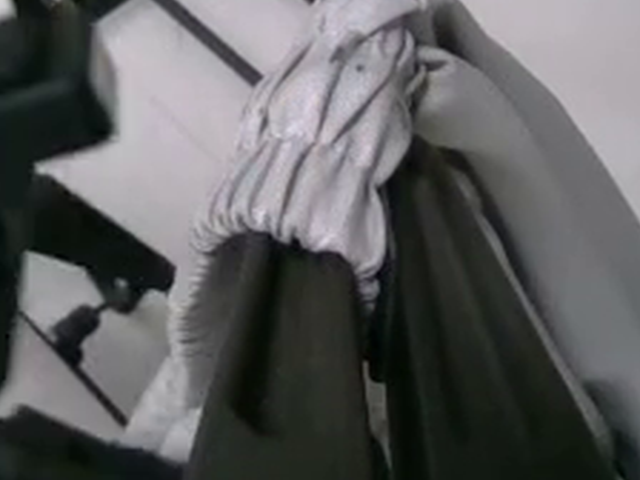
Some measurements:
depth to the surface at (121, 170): 109.8cm
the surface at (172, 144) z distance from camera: 111.1cm
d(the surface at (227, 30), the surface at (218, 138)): 16.4cm
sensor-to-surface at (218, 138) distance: 111.8cm
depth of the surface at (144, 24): 118.4cm
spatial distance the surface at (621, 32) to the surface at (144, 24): 62.2cm
